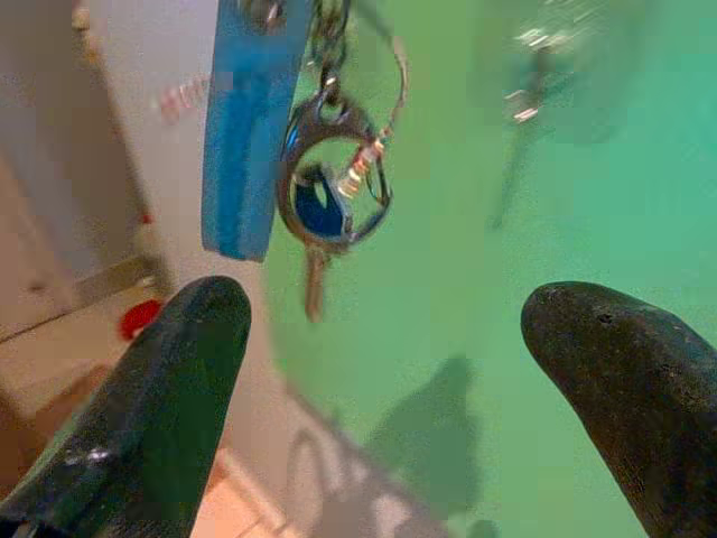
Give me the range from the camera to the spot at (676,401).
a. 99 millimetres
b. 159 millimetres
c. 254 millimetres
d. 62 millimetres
d

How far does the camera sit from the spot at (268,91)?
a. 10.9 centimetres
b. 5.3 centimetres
a

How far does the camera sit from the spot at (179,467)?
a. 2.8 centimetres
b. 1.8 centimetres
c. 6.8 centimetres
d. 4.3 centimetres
c

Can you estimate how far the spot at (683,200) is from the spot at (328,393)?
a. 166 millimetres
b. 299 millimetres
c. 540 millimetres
b

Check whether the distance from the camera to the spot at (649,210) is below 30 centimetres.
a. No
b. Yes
b

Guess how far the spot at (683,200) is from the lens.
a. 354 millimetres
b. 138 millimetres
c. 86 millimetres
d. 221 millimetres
b

